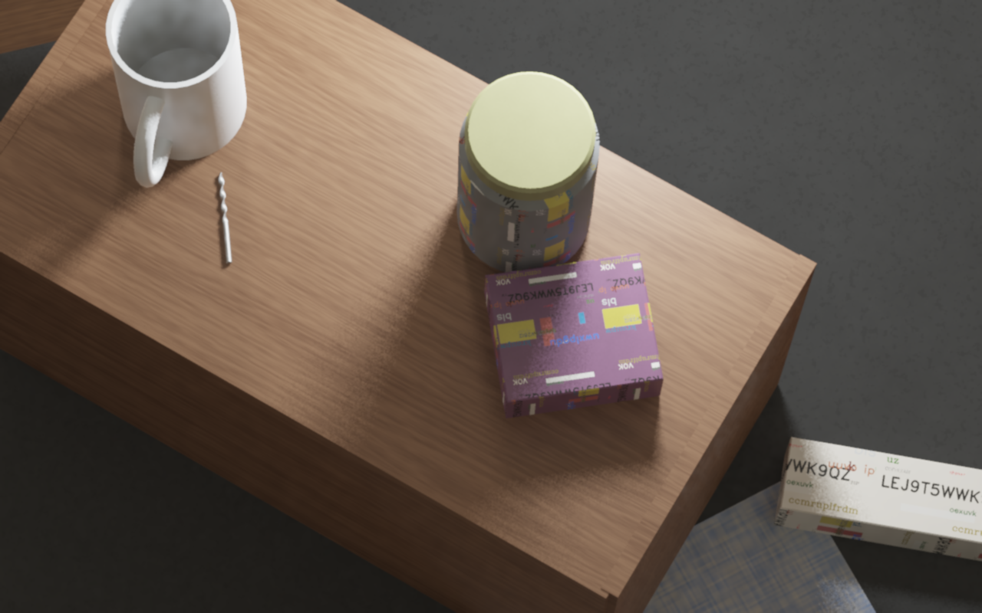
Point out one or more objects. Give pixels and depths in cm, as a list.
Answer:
- mug [176,57]: 188.8 cm

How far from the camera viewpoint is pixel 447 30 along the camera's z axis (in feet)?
7.007

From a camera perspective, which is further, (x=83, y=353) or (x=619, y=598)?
(x=83, y=353)

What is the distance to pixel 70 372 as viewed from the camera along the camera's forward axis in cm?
200.9

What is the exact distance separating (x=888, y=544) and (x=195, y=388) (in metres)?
0.444

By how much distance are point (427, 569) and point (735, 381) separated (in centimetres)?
23.8

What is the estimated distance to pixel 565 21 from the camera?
2.139 metres

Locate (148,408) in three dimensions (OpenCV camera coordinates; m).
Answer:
(-0.204, 0.060, 1.981)

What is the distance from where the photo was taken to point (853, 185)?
210.5 cm

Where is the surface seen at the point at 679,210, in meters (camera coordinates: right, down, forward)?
(0.105, -0.054, 1.867)

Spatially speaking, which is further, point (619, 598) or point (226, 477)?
point (226, 477)

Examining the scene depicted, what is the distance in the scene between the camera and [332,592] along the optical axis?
2.010 m

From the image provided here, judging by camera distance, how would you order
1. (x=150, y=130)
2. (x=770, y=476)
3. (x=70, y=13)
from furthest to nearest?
(x=70, y=13) > (x=770, y=476) > (x=150, y=130)

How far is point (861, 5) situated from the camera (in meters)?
2.147

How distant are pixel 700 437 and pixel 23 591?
0.448 meters

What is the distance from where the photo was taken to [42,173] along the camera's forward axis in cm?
186.7

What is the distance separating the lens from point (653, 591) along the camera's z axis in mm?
1997

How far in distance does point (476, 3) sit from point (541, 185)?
42.8cm
